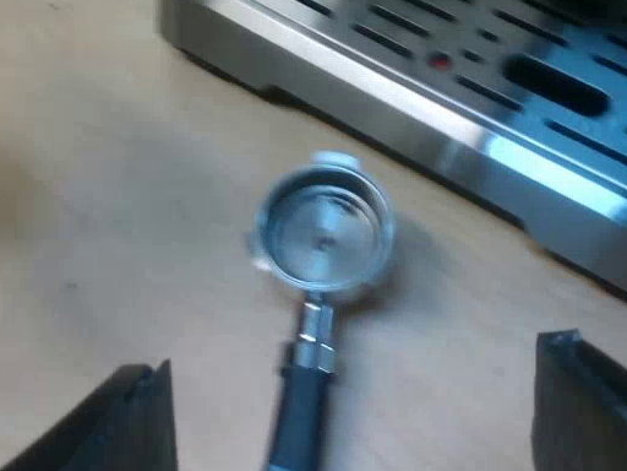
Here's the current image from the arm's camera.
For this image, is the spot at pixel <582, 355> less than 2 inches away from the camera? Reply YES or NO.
NO
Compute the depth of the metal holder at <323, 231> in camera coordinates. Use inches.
The metal holder at <323, 231> sits 13.4 inches from the camera.
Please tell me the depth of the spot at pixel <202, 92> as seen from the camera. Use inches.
The spot at pixel <202, 92> is at a depth of 17.2 inches.
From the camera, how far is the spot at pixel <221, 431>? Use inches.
In this image, the depth of the spot at pixel <221, 431> is roughly 13.7 inches.
